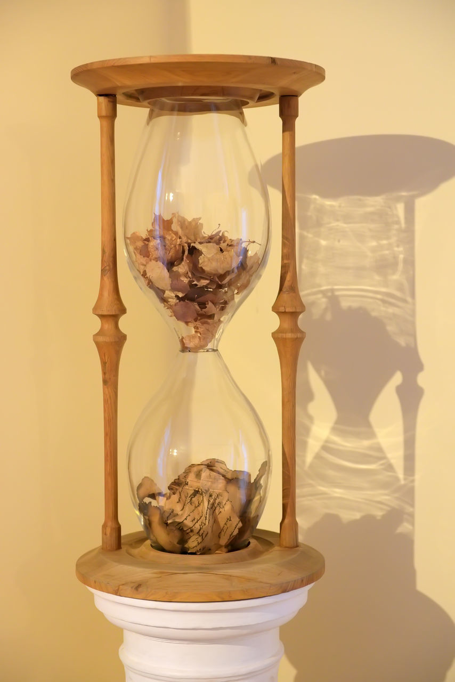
Q1. How far is the glass hourglass bulb at (199, 299) from where the picture was taken? Roughly is fine.
A1. About 1.4 m from the camera.

Q2. Give the 3D distance separating the wooden frame at (287, 300) and the hourglass at (198, 301). Roughly is fine.
A2. It's about 0.1 m.

Q3. Where along the depth axis is the wooden frame at (287, 300), counting from the camera? Roughly is fine.
A3. Close to 1.5 m.

Q4. Quick one: is the pile of dried leaves at (192, 272) under 0.24 m wide?
A4. yep

Q5. Which is larger when measured along its greatest length, the wooden post at (111, 319) or the hourglass at (198, 301)?
A5. The bigger one is the hourglass.

Q6. Guess the length of the wooden frame at (287, 300). Roughly is fine.
A6. close to 0.6 m

